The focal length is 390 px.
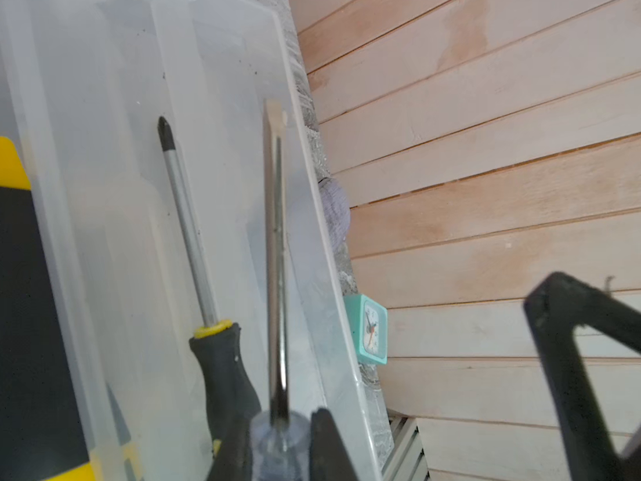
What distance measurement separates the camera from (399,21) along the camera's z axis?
47.2cm

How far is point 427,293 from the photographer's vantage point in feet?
1.73

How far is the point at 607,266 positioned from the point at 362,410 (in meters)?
0.36

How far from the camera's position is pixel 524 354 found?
1.606ft

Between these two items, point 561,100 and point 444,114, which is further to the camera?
point 444,114

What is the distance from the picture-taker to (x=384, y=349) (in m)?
0.46

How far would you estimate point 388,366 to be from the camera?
57.6cm

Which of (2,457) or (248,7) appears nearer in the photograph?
(2,457)

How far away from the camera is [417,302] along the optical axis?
0.54 metres

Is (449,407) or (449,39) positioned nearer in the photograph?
(449,39)

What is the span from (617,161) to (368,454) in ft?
1.24

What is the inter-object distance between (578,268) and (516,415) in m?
0.18

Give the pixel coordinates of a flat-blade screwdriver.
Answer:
(276,245)

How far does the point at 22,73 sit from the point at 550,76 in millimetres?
467

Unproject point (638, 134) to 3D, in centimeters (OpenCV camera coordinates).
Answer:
(29.9, -9.6, 39.8)

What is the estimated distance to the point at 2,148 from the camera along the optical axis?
118mm

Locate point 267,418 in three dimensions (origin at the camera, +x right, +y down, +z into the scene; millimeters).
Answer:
(-12, 37, 90)

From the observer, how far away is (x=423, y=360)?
0.55 meters
